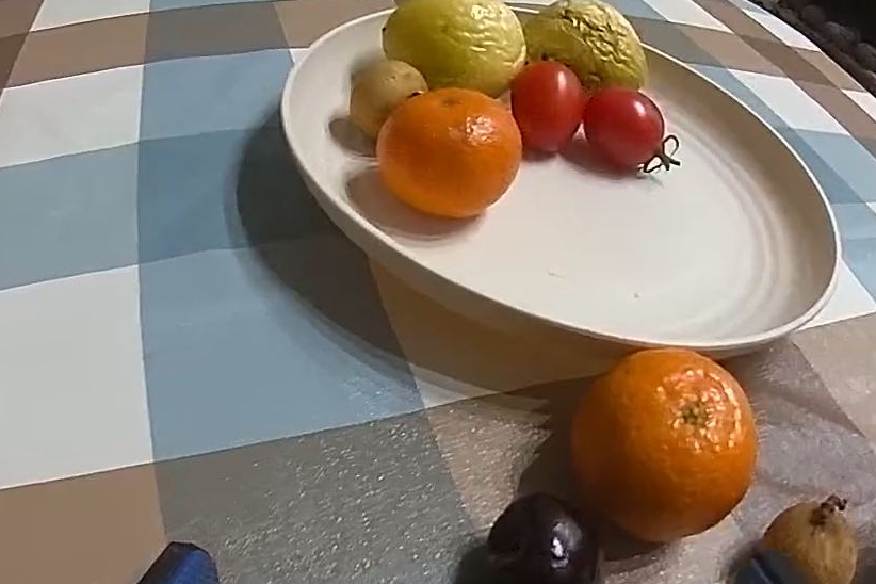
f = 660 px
### Suppose I rotate this shot 90° clockwise to make it portrait. Will the small brown fruit at 816,545 sit higher or lower in the frame than the mandarin at 451,152?
lower

### If the camera panned right, would the small brown fruit at 816,545's distance from the centre of the view grow?
no

